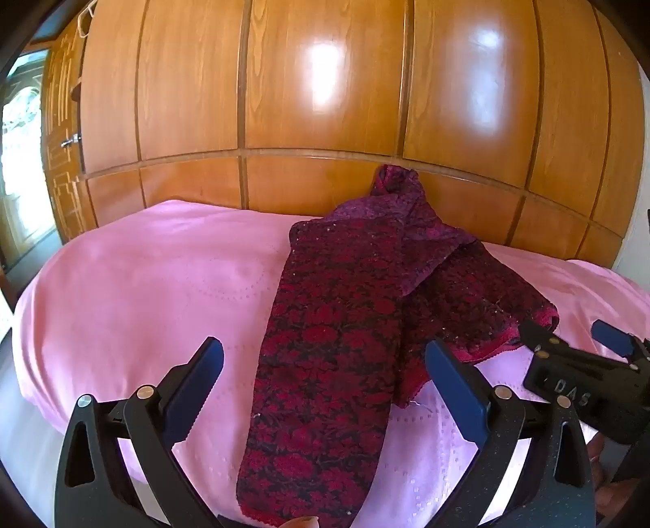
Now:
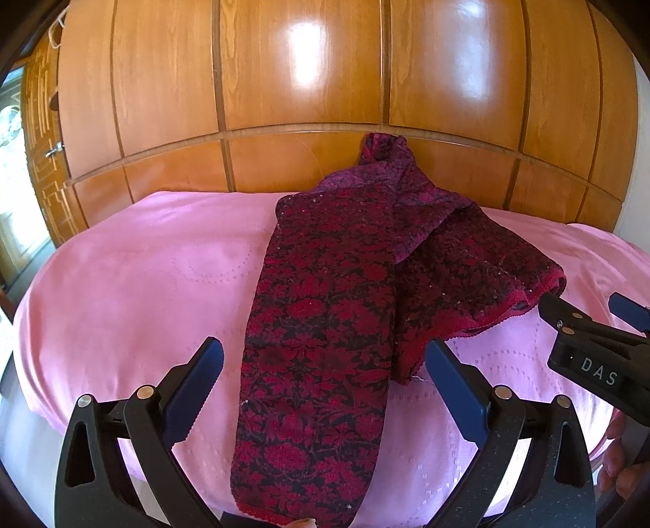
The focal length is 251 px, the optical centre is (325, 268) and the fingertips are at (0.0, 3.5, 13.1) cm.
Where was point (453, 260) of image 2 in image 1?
[454, 296]
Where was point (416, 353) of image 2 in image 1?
[415, 380]
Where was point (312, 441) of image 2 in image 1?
[319, 453]
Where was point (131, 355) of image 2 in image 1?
[141, 360]
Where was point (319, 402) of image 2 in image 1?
[327, 419]
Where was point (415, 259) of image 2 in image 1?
[419, 294]
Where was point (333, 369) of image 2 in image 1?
[342, 390]
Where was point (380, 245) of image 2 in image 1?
[390, 280]
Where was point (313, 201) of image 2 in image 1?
[327, 229]
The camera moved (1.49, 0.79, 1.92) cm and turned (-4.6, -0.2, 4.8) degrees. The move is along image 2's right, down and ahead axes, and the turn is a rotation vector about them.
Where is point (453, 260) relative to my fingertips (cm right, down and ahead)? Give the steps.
Same point in image 1: (454, 296)
Lens distortion: too large to triangulate
Depth ≈ 25.0 cm
Right of the camera ≈ 14.0 cm
Down from the camera ≈ -0.9 cm
Offset = (right, down, depth) - fingertips = (14.0, -0.9, 25.0) - (0.0, 3.5, 13.1) = (14.0, -4.4, 11.9) cm
Between the fingers? no
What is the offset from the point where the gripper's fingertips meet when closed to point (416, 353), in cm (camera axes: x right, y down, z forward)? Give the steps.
Same point in image 1: (415, 380)
Lens distortion: too large to triangulate
Depth ≈ 15.0 cm
Right of the camera ≈ 5.9 cm
Down from the camera ≈ 5.6 cm
Offset = (right, down, depth) - fingertips = (5.9, 5.6, 15.0) - (0.0, 3.5, 13.1) = (5.9, 2.1, 1.9) cm
Between the fingers? no
